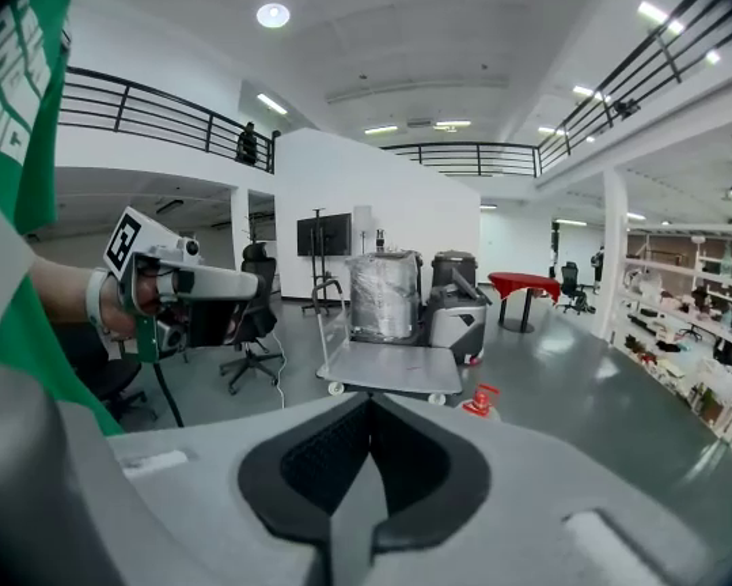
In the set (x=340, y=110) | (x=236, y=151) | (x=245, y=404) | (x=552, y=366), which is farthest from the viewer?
(x=340, y=110)

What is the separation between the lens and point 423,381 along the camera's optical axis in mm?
1397

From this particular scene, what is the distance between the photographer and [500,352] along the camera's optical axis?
2024 mm

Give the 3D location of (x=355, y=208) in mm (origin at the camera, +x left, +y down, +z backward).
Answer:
(172, -1306, -3052)

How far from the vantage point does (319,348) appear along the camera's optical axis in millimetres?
2310

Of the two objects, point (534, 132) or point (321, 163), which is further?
point (534, 132)

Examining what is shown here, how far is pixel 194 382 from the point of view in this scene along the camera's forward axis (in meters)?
1.54

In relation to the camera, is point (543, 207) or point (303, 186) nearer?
point (303, 186)

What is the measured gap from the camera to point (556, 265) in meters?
5.13

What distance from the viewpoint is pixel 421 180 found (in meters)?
3.05

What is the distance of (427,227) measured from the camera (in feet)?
10.48

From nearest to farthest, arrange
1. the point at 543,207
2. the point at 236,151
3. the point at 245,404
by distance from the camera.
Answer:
the point at 245,404 < the point at 236,151 < the point at 543,207

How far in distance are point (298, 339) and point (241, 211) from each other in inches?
101.45

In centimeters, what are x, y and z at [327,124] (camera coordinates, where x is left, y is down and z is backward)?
(126.4, -547.9, -555.7)

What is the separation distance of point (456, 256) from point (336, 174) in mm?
2642

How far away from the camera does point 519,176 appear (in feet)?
12.20

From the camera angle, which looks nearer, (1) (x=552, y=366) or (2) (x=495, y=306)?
(1) (x=552, y=366)

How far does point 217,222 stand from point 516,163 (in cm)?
924.1

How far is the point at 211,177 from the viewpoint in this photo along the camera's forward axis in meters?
2.62

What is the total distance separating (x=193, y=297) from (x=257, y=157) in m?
5.03

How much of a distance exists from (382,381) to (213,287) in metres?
1.43

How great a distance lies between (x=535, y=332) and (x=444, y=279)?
162.2 centimetres

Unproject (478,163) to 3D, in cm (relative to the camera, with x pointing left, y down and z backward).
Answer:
(-263.9, -305.3, -400.9)
